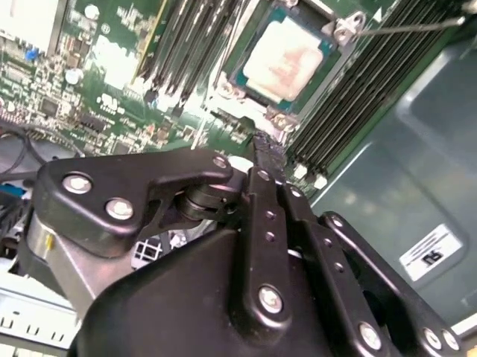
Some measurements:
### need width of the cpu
From the image, the width of the cpu is estimated at 1.7in.

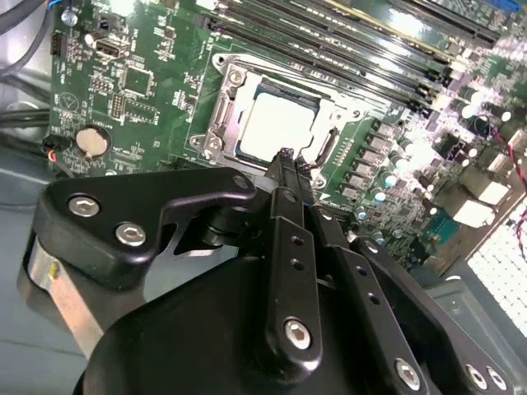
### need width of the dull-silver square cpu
From the image, the width of the dull-silver square cpu is estimated at 1.7in.

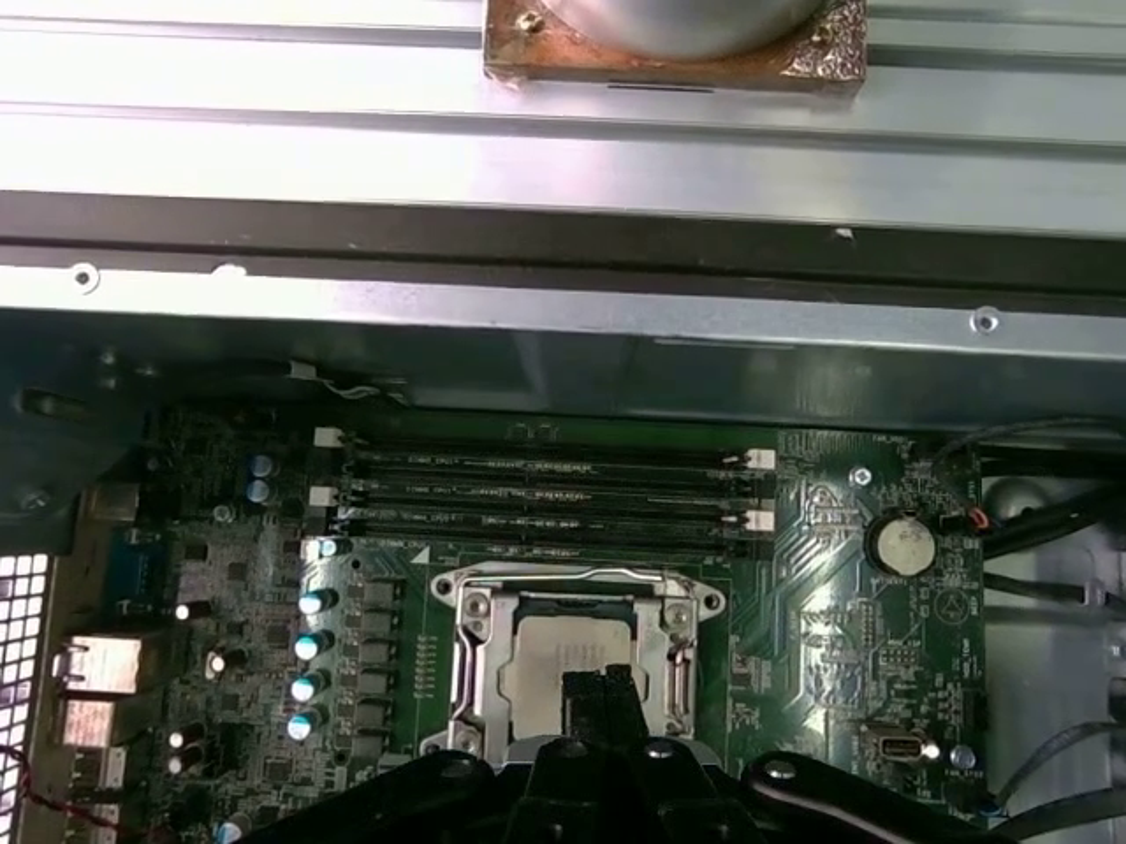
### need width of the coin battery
From the image, the width of the coin battery is estimated at 0.9in.

